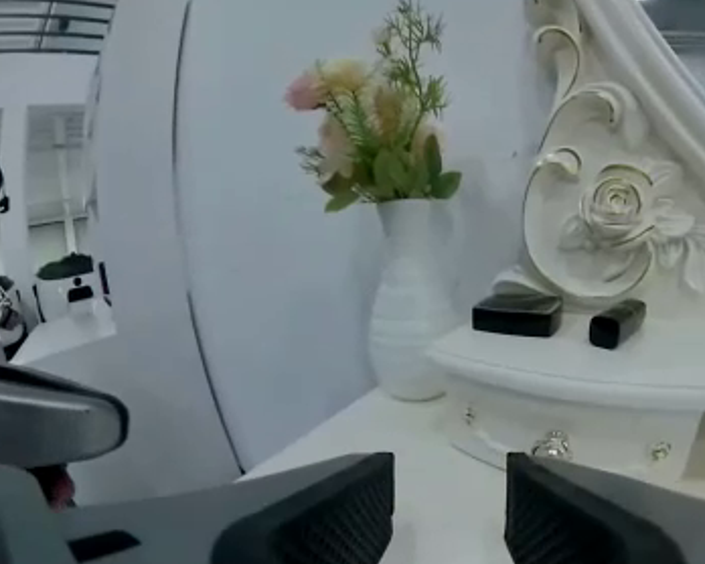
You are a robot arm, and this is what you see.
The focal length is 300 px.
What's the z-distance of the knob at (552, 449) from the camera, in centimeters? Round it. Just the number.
14

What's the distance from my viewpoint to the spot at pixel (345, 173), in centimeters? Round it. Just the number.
27

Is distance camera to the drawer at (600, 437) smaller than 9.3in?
Yes

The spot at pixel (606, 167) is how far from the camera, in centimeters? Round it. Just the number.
18

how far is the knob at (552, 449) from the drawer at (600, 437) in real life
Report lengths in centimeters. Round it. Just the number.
3

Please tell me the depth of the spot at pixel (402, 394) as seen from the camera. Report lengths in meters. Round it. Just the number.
0.30

